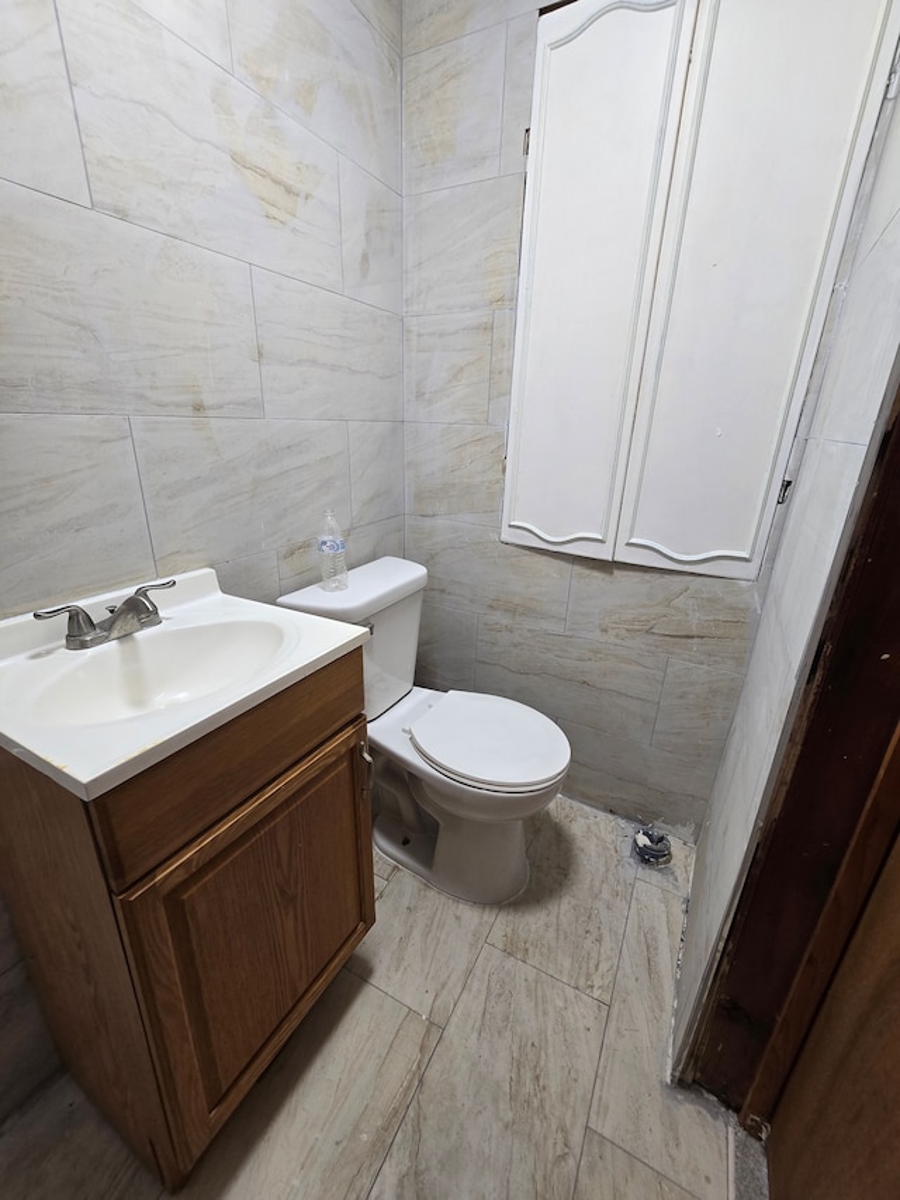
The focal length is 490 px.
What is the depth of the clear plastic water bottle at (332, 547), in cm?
127.3
